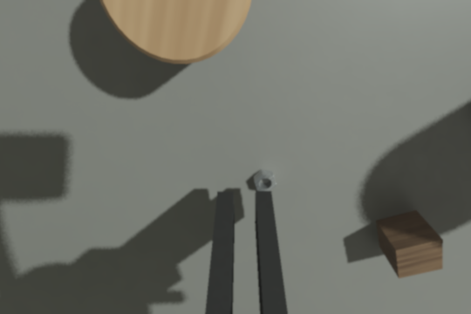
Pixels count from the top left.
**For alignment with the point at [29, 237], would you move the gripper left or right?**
left

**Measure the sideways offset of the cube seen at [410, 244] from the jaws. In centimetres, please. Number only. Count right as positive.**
8.1

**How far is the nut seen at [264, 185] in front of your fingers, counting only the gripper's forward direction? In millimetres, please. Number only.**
13

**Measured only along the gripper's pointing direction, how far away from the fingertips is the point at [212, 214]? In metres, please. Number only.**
0.012

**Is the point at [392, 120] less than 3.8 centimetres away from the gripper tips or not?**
no

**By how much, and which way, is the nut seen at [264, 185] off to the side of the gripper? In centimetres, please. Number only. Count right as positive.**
1.0

